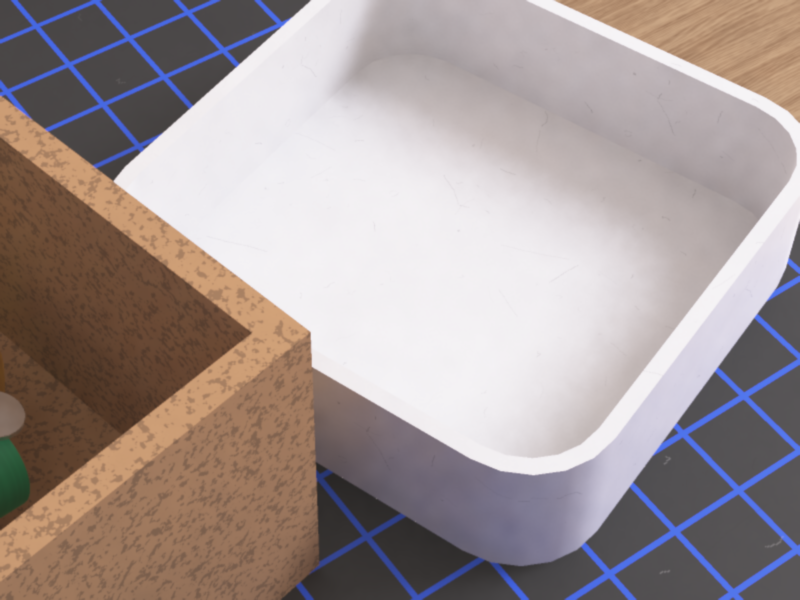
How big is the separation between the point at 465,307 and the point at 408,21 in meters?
0.135

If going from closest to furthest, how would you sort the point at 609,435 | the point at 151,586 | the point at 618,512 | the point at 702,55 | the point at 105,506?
the point at 105,506 < the point at 151,586 < the point at 609,435 < the point at 618,512 < the point at 702,55

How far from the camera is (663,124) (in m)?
0.656

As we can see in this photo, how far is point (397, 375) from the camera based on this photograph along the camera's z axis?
1.984 feet

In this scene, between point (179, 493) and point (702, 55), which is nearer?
point (179, 493)

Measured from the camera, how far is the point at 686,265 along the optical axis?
63.9 cm

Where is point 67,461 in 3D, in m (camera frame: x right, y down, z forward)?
(-0.110, 0.054, 0.580)

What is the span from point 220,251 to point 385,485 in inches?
4.84

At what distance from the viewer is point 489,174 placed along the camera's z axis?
0.666 meters

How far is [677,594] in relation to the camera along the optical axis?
0.555m

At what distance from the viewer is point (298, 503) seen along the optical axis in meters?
0.522

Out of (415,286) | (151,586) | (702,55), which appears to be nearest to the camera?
(151,586)

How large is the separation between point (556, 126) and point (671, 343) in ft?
0.512

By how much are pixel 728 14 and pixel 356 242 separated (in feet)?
3.825

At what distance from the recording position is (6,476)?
515 millimetres

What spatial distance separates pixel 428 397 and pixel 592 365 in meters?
0.059

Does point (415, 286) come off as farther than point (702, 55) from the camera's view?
No

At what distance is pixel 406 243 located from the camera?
643mm

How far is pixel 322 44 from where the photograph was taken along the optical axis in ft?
2.181

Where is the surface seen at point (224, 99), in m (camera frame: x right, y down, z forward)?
(-0.062, -0.071, 0.621)

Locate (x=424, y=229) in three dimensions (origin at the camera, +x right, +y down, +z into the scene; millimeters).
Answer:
(9, -26, 648)

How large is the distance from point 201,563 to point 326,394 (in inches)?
3.11
